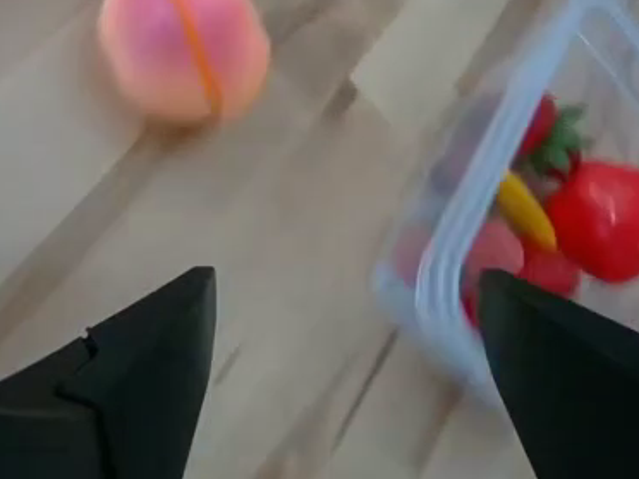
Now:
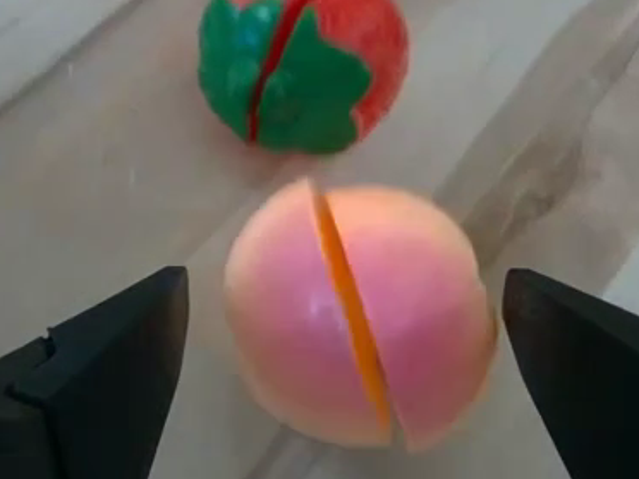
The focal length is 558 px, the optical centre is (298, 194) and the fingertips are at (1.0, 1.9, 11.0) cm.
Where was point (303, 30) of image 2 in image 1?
out of view
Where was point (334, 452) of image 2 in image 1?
[174, 150]
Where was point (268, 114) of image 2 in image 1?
out of view
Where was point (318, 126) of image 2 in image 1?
out of view
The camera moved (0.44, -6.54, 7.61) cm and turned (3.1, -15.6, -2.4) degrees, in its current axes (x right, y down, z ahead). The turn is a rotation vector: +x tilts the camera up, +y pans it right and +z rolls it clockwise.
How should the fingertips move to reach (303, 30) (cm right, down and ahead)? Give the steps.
Same point in image 1: out of view, so can't triangulate
Estimated depth ≈ 10.3 cm
Right of the camera = (x - centre x) · depth / focal length = (303 - 298) · 10.3 / 558 = 0.1 cm
Down from the camera = (y - centre y) · depth / focal length = (30 - 194) · 10.3 / 558 = -3.0 cm
Offset = (right, down, depth) - fingertips = (0.1, -3.0, 10.3) - (1.0, 1.9, 11.0) = (-0.9, -4.9, -0.7) cm
If I closed now, would that point be between the fingertips? no
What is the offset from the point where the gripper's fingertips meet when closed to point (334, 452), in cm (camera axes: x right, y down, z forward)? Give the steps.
Same point in image 1: (174, 150)
Lens distortion: small
Without the rotation = (174, 150) rotated by (-3.1, 15.6, 2.4) degrees = (329, 179)
Parallax in y = 179 - 452 = -273 px
Pixels from centre = 179 - 194 = -15 px
Depth = (focal length · move down - pixels from centre · move ahead) / parallax = (558 · (-6.54) - (-15) · 7.61) / (-273) = (-3649.32 - (-114.15)) / (-273) = -3535.17 / (-273) = 12.9 cm
Right of the camera = (x - centre x) · depth / focal length = (334 - 298) · 12.9 / 558 = 0.8 cm
Down from the camera = (y - centre y) · depth / focal length = (452 - 194) · 12.9 / 558 = 6.0 cm
Offset = (right, down, depth) - fingertips = (0.8, 6.0, 12.9) - (1.0, 1.9, 11.0) = (-0.2, 4.1, 1.9) cm
If I closed now, would that point be between the fingertips? no
